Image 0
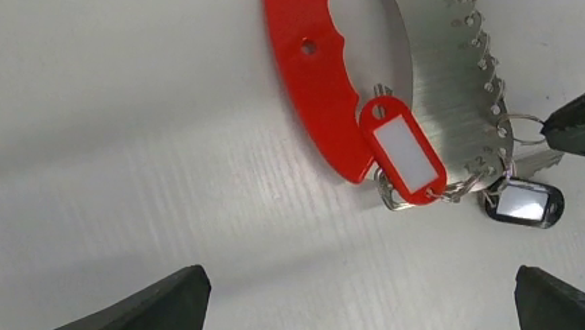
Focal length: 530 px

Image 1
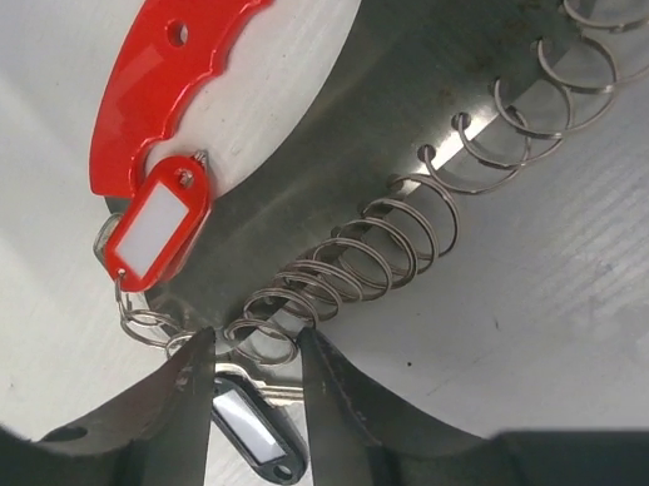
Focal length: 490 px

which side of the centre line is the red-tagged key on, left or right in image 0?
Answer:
right
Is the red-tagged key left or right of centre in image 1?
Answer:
left
